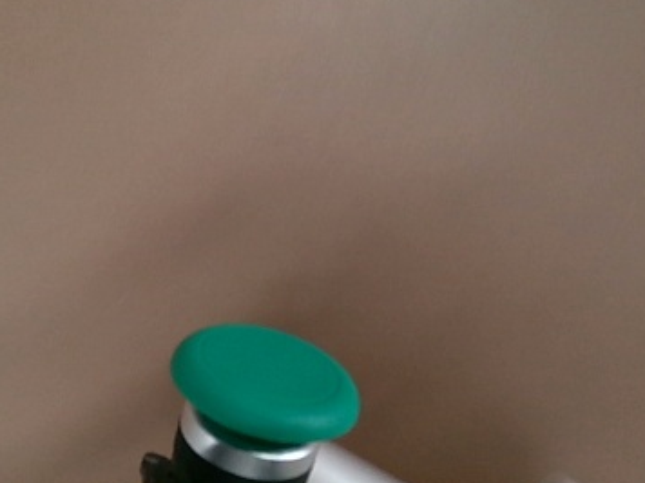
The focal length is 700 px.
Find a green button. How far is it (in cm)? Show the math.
Pixel: (254, 380)
Edge pixels: (170, 365), (359, 403)
Size in pixels = sqrt((359 - 170)^2 + (403 - 365)^2) = 193 px
True size ≈ 4.0 cm
Depth = focal length * true size / size in pixels = 700 * 4.0 / 193 = 14.5 cm
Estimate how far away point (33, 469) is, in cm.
38.1
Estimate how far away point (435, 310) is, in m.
0.339
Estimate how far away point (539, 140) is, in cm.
31.5
